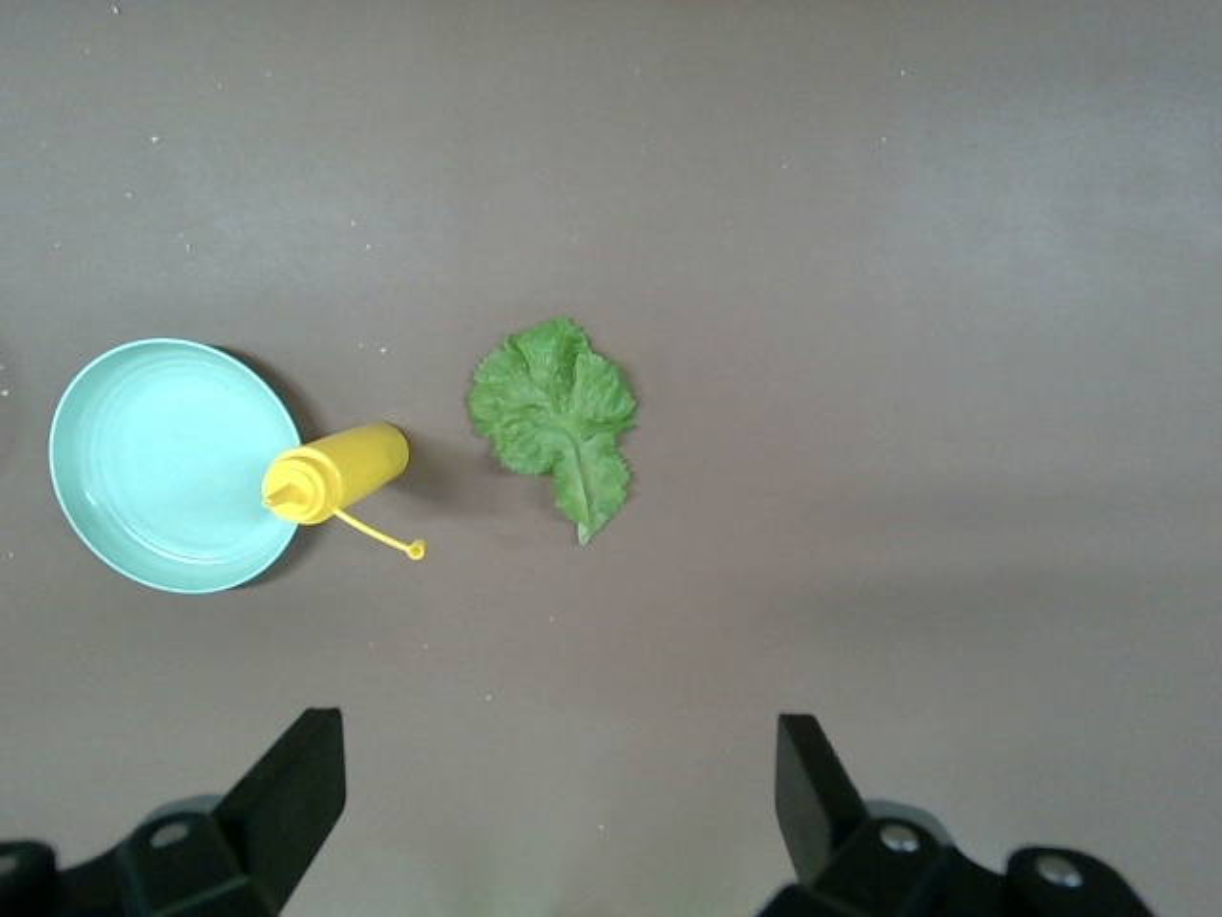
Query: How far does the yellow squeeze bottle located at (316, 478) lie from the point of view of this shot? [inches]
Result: 16.9 in
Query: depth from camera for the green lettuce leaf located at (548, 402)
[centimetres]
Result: 55.6 cm
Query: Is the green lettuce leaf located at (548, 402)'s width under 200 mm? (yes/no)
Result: yes
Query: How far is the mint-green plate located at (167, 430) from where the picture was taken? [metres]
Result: 0.575 m
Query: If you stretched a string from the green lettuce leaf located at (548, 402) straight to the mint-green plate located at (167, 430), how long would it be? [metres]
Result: 0.303 m
